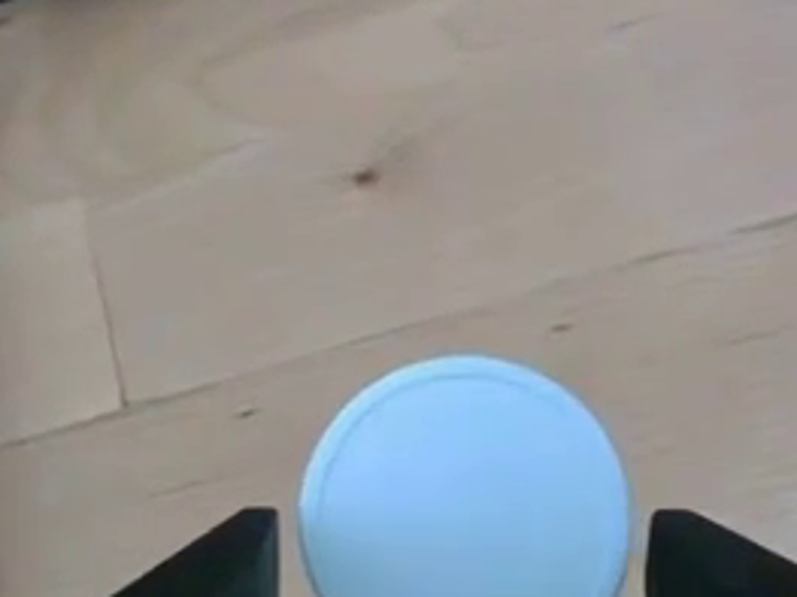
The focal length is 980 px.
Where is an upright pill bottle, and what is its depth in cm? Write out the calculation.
Pixel: (462, 525)
Edge pixels: (298, 527), (628, 527)
Span in the image = 628 - 298 = 330 px
Physical span ≈ 3.5 cm
Depth = focal length × physical span / span in the image = 980 × 3.5 / 330 = 10.4 cm
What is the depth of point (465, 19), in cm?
19.8
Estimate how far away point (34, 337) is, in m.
0.19
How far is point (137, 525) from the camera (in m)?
0.18
